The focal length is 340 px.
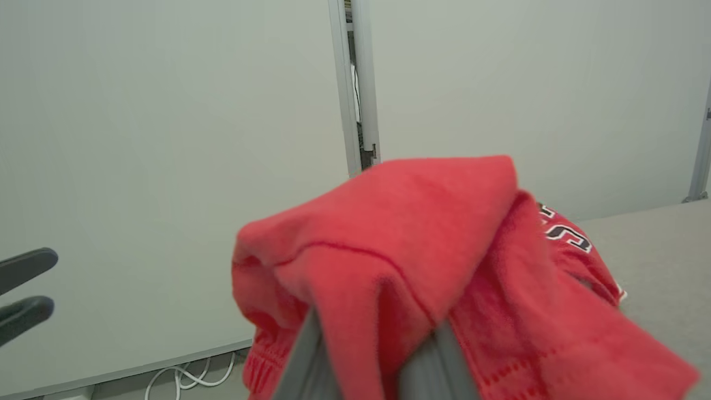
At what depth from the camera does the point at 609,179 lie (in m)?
0.900

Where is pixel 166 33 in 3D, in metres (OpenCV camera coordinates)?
(-0.334, -0.294, 0.602)

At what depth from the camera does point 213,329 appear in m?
0.786

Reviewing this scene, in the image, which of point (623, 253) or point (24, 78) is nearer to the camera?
point (623, 253)

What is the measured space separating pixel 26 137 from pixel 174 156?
0.243 metres

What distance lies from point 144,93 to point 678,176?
57.11 inches

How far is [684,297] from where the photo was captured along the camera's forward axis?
32.4cm

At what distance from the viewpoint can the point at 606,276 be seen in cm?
24.8

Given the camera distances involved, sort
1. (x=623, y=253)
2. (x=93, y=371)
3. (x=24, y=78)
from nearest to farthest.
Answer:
(x=623, y=253) → (x=24, y=78) → (x=93, y=371)

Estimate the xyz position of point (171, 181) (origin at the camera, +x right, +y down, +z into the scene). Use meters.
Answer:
(-0.361, -0.036, 0.675)

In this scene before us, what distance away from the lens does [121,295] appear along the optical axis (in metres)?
0.719

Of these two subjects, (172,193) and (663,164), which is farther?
(663,164)

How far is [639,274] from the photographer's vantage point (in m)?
0.376

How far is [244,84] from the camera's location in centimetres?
65.1

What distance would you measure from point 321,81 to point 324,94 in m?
0.026

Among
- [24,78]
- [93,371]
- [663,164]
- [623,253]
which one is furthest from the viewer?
[663,164]

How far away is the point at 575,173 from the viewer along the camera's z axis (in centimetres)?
86.8

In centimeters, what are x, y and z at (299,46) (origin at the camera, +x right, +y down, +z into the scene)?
(-10.9, -29.5, 65.0)

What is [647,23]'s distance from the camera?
0.775 metres

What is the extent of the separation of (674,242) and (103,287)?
1020 mm

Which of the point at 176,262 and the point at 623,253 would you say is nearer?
the point at 623,253

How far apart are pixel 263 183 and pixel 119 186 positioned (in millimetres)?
263

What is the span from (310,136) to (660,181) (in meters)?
1.072
